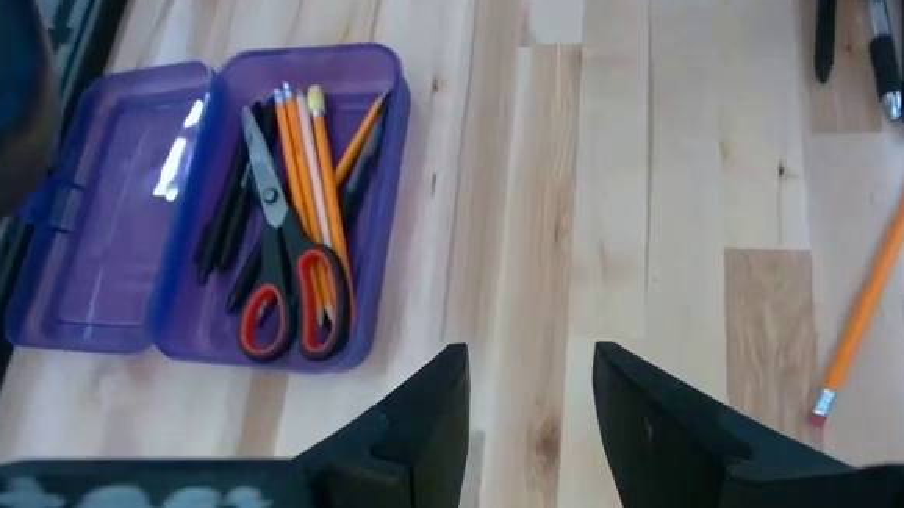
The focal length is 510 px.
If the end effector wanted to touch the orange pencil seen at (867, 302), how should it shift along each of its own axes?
Shift 0.192 m to the right, 0.049 m down and 0.153 m forward.

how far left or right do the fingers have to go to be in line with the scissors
Approximately 0.132 m to the left.

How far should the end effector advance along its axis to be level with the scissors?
The scissors are 0.202 m ahead.

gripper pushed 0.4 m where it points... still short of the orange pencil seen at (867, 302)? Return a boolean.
false

